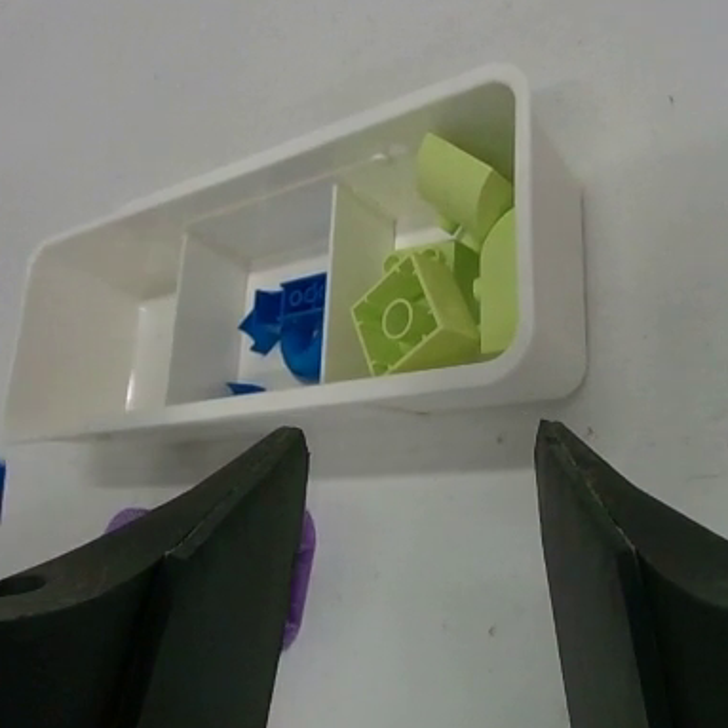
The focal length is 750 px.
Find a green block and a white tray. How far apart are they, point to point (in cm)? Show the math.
Green block: pixel (415, 324), depth ≈ 23.1 cm
White tray: pixel (132, 343), depth ≈ 39.2 cm
Difference in the image plane ≈ 15.5 cm
Depth difference = 39.2 − 23.1 = 16.1 cm
Distance = √(difference in the image plane² + depth difference²) = √(15.5² + 16.1²) = 22.3 cm
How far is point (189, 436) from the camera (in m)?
0.32
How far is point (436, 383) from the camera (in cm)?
20.4
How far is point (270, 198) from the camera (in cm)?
29.4
